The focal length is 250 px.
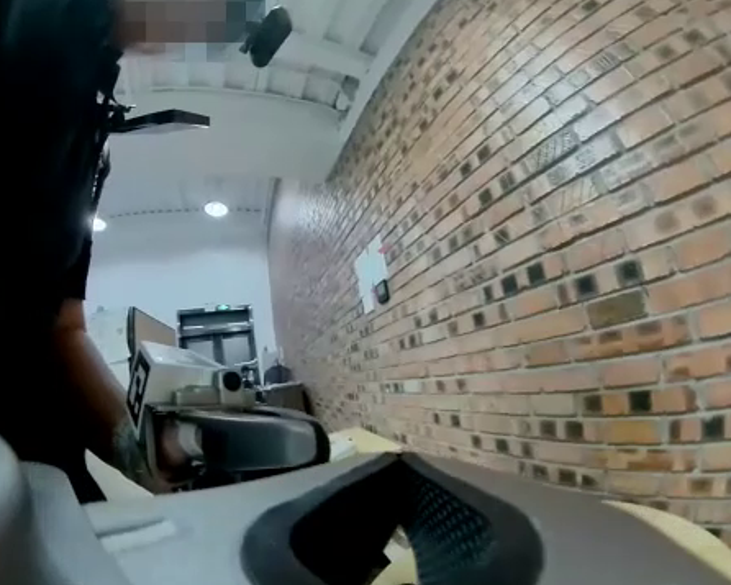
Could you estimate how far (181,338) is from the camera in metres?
4.761

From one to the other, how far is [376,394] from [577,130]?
50.48 inches

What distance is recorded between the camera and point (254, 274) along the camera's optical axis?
5.669 metres

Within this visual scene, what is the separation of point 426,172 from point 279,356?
4616mm

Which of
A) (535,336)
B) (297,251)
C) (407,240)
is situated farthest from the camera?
(297,251)

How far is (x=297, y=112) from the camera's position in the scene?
1439mm

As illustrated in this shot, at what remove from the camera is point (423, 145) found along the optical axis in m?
0.850

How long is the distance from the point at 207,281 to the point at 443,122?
5935 mm

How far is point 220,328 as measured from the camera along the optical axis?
16.773 ft

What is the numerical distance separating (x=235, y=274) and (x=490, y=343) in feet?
19.685

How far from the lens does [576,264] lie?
40.5 centimetres

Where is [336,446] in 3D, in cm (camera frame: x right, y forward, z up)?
(-13.6, 91.3, -63.7)

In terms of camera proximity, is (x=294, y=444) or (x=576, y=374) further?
(x=576, y=374)

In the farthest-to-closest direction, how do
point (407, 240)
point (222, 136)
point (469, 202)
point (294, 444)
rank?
point (222, 136)
point (407, 240)
point (469, 202)
point (294, 444)

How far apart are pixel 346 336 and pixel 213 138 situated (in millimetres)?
1499

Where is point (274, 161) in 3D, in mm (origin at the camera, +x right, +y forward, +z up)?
(-622, 1589, 890)

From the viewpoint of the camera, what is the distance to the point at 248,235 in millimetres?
5880

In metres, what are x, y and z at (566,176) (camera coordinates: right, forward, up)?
(0.420, 0.415, 0.270)

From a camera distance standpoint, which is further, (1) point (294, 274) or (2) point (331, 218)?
(1) point (294, 274)

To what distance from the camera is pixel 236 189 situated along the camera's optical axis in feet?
16.691

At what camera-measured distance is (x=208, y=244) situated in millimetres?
5491

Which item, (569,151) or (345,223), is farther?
(345,223)

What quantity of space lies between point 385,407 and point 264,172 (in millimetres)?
1706
